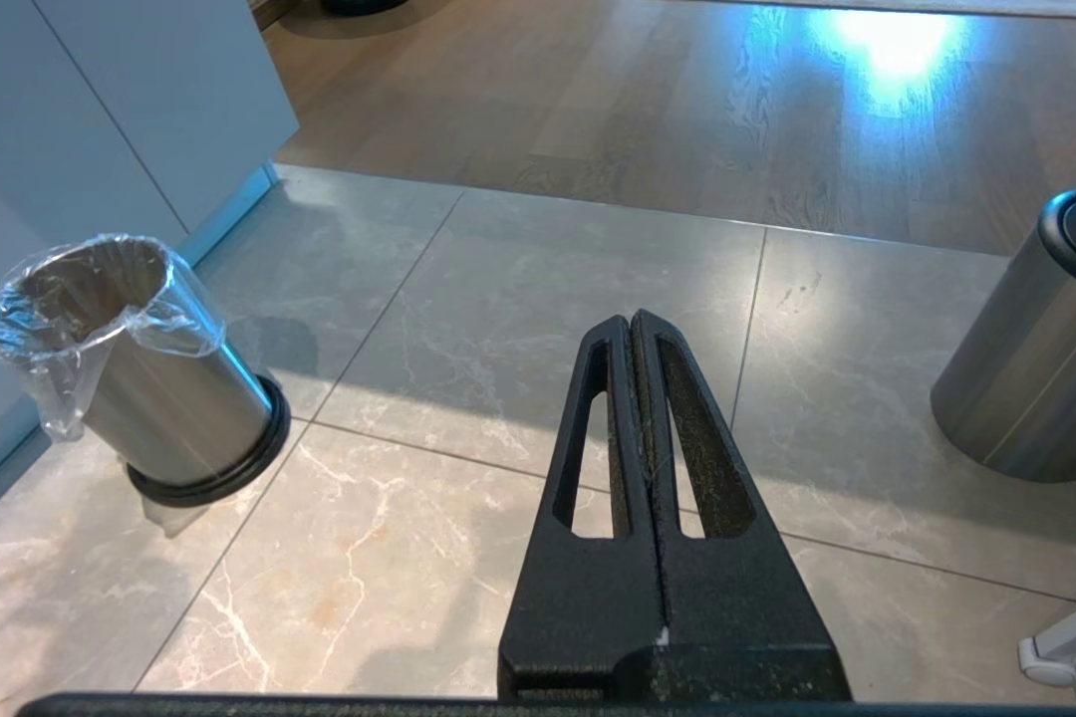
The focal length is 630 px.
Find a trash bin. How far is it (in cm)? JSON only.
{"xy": [137, 369], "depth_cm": 69.7}
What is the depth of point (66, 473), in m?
0.911
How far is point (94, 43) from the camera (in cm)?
85.7
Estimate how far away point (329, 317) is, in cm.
107.0
